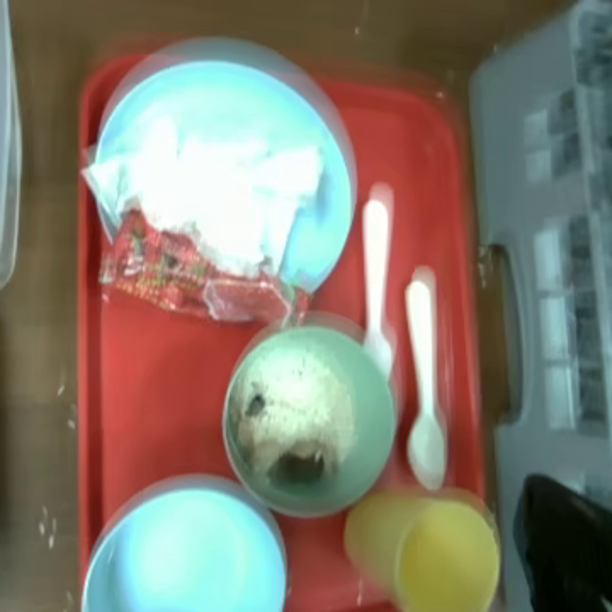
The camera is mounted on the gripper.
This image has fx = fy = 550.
Camera view: the white napkin at (218,179) left or right of the gripper? Answer in JSON. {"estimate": "left"}
How far is it, along the gripper's heading, from the fingertips to the white napkin at (218,179)? [millimeters] Answer in JSON. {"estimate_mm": 321}
